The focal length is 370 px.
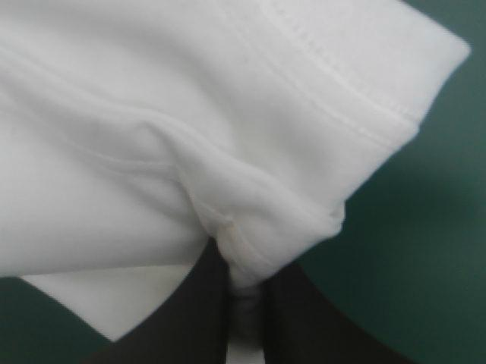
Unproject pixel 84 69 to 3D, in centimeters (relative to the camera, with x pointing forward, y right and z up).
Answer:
(9.6, -4.0, 2.4)

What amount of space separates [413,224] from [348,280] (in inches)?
1.12

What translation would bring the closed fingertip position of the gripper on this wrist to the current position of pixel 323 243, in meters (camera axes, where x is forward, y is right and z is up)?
(0.002, 0.026, 0.006)

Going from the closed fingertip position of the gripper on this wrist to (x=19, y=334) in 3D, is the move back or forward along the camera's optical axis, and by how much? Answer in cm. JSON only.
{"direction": "forward", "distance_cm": 4.1}

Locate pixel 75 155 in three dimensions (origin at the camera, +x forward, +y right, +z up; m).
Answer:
(0.102, -0.045, 0.002)

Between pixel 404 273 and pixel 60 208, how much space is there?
0.347 feet

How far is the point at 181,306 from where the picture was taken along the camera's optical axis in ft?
0.258

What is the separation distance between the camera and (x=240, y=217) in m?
0.090

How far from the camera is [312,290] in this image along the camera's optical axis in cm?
8.6

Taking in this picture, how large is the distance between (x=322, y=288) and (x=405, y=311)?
28mm

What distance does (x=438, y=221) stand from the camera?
114mm

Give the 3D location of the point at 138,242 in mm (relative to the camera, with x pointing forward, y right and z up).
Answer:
(109, -30, -23)

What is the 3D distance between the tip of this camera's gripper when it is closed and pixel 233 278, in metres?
0.027

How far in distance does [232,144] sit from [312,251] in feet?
0.181

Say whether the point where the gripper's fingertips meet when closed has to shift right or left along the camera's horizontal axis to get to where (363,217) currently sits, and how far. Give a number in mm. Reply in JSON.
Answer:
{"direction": "right", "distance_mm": 37}

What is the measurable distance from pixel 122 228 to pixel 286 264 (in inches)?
1.89

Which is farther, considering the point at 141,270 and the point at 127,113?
the point at 141,270

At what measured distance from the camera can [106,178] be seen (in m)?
0.104

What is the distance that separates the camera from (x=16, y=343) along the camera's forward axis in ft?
0.541

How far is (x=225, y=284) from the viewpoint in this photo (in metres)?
0.091

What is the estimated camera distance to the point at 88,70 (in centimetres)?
9.6

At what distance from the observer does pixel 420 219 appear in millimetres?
115

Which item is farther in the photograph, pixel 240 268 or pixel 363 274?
pixel 363 274

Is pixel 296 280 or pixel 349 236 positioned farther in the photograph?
pixel 349 236

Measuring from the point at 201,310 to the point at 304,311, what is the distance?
2.1 cm
